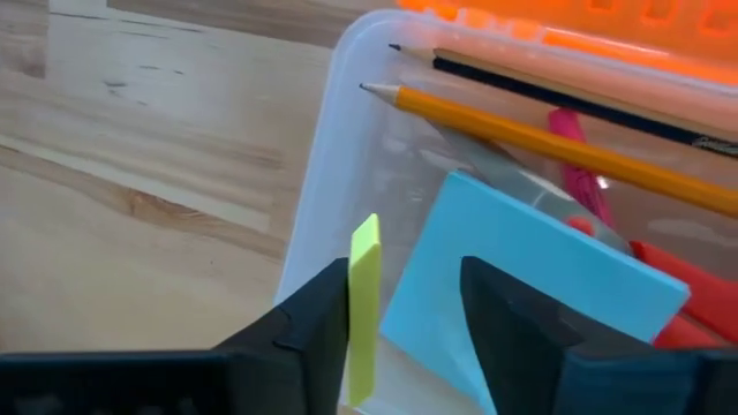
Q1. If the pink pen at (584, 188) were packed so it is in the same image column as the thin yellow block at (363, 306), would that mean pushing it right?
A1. no

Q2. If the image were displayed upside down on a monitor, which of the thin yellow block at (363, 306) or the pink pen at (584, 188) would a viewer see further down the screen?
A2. the pink pen

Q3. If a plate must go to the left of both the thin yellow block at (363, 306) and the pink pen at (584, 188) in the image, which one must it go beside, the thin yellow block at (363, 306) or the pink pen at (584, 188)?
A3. the thin yellow block

